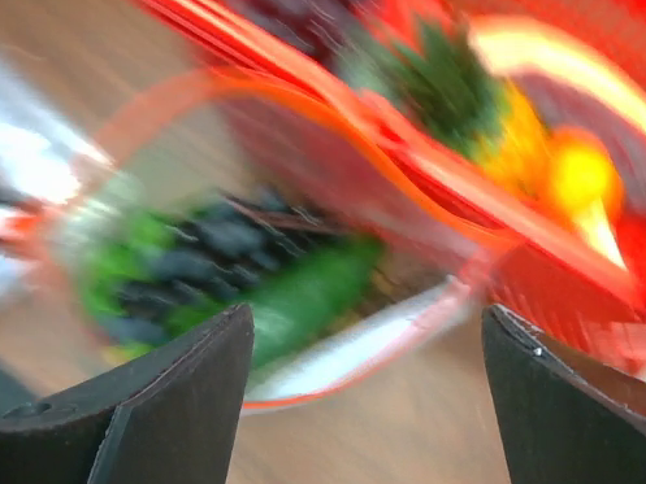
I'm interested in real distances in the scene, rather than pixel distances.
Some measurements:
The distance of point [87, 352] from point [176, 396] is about 0.366 m.
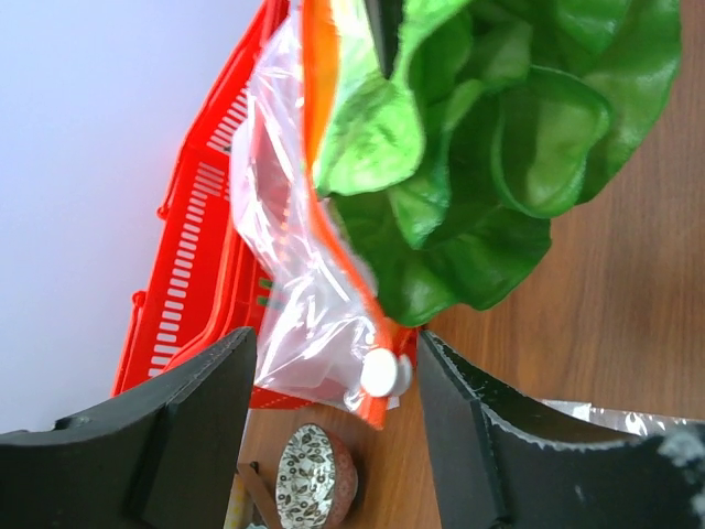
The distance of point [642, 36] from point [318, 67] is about 0.095 m.
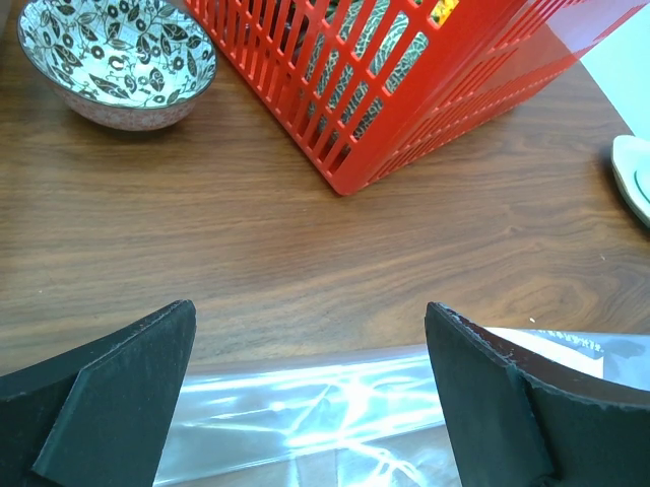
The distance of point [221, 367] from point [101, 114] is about 0.177 m.
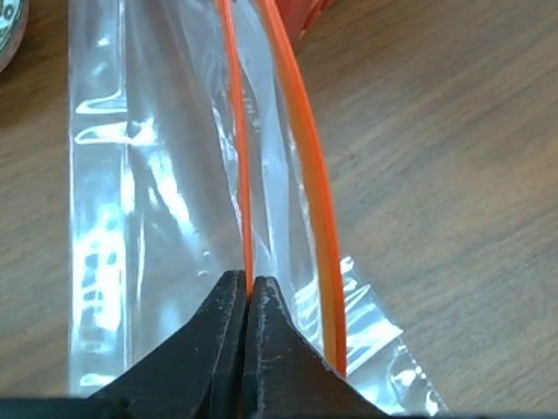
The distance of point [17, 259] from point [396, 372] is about 0.212 m.
